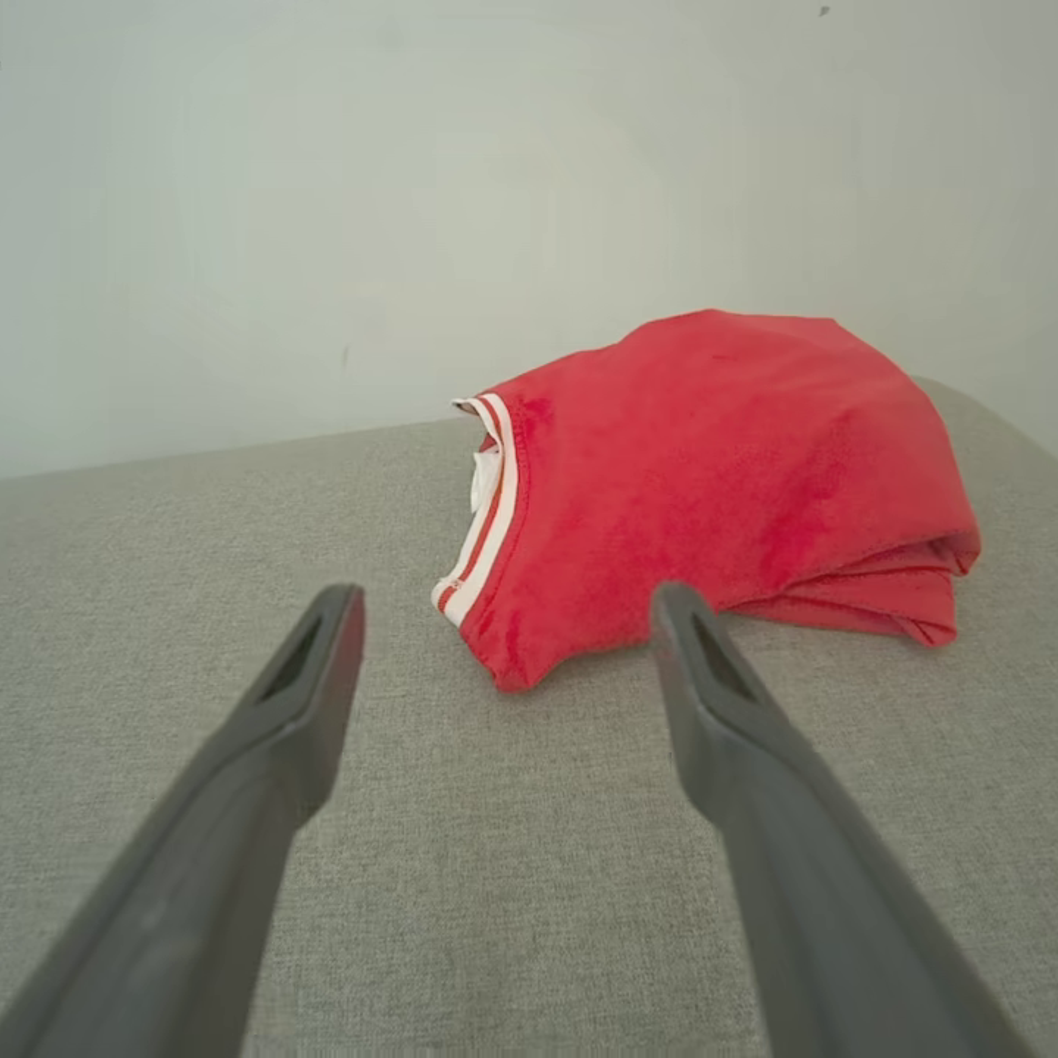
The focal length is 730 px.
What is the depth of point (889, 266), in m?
0.581
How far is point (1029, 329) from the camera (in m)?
0.616
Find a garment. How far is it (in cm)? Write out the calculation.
Location: (723, 460)
Edge pixels: (475, 515), (954, 464)
Size in pixels = √((954 - 475)² + (515 - 464)²) = 482 px
True size ≈ 18.6 cm
Distance from the camera = focal length × true size / size in pixels = 730 × 18.6 / 482 = 28.2 cm
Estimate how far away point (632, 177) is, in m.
0.536
